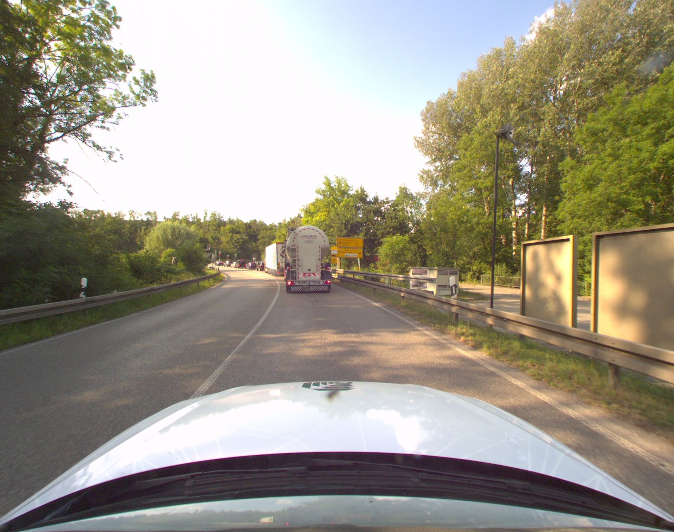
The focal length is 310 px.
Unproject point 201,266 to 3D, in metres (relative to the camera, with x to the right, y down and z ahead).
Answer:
(-14.24, 0.08, 31.68)

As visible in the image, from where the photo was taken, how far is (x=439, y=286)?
65.7 feet

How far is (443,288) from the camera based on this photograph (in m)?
20.3

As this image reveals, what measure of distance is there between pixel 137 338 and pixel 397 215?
118 feet

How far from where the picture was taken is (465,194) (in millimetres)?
34691

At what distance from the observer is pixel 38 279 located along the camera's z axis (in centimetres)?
794

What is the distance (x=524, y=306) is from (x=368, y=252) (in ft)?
101

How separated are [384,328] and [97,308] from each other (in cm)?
909

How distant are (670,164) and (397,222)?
934 inches

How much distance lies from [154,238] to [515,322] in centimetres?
6120

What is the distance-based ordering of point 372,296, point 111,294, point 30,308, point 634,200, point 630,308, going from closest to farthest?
point 630,308
point 30,308
point 111,294
point 372,296
point 634,200

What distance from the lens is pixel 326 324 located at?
26.3 ft

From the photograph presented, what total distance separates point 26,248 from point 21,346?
3885mm

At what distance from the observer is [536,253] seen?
6.53 meters

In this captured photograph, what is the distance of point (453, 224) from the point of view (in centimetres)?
2155

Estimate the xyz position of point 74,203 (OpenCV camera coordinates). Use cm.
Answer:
(-1649, -387, 1856)

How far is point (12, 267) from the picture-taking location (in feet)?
29.5

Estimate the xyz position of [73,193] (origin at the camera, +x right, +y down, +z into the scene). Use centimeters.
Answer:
(-1592, -433, 1785)

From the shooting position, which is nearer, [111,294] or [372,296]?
[111,294]

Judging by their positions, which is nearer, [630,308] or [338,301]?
[630,308]

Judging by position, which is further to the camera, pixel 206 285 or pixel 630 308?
pixel 206 285

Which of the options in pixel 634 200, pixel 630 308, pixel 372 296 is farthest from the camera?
pixel 634 200

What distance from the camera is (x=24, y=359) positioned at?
514 cm
